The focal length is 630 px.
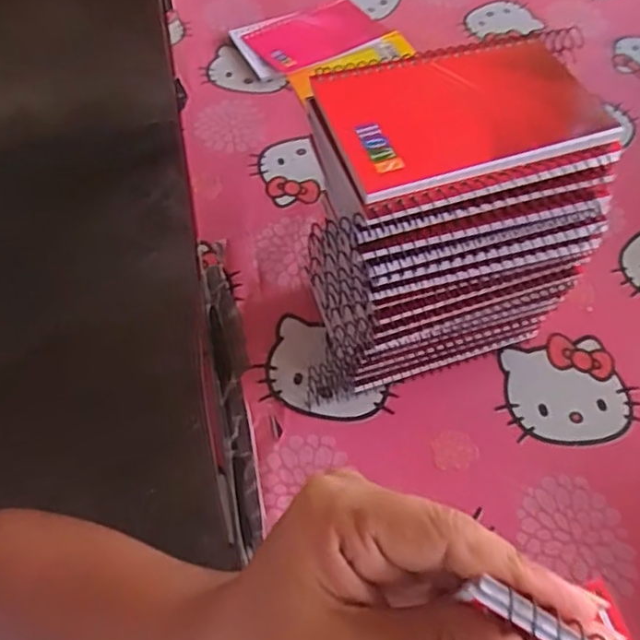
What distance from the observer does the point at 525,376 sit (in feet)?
1.377

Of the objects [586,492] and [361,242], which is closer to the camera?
[361,242]

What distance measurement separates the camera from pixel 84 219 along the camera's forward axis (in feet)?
5.355

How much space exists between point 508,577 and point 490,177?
0.165m

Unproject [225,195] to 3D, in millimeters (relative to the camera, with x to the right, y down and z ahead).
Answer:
(-75, -100, 495)

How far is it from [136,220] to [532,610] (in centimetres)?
152.6

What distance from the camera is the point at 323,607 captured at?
0.198 metres

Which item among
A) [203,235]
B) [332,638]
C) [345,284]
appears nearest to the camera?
[332,638]

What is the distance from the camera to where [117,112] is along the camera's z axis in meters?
1.689

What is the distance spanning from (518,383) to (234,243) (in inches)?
8.76

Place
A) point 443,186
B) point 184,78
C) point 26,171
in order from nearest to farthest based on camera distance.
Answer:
point 443,186 → point 184,78 → point 26,171

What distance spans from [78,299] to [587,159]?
159.5 cm

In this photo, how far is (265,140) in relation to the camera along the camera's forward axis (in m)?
0.524

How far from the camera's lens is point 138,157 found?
1724mm

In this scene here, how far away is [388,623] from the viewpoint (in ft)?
0.643

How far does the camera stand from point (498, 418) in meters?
0.407

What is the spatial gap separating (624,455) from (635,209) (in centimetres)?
20.1

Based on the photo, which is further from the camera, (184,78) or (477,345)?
(184,78)

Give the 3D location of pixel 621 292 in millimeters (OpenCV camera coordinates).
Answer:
(218, -22, 454)

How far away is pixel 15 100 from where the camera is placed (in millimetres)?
1591

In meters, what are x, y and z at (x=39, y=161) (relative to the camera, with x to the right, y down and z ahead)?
(-0.743, -0.425, 1.648)

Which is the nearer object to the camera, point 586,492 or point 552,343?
point 586,492

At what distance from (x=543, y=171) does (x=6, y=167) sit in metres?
1.670
